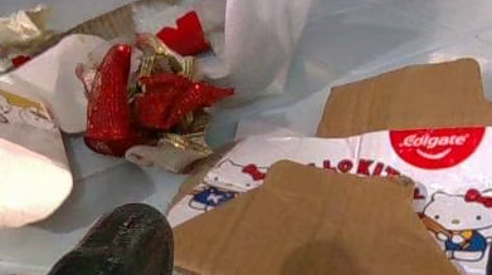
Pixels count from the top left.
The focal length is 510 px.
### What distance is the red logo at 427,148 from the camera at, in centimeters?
19.0 centimeters

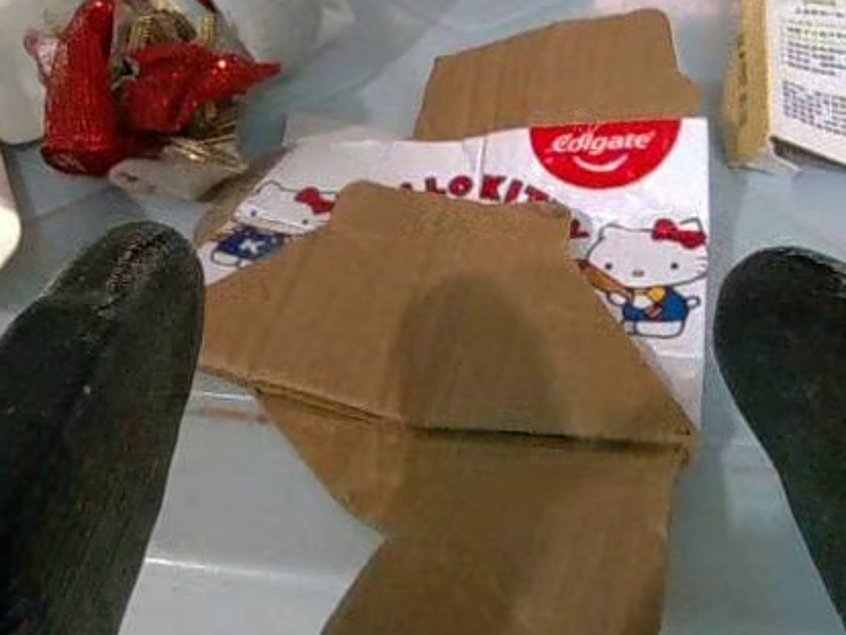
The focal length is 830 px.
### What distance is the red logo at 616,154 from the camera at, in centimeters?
19.0 centimeters

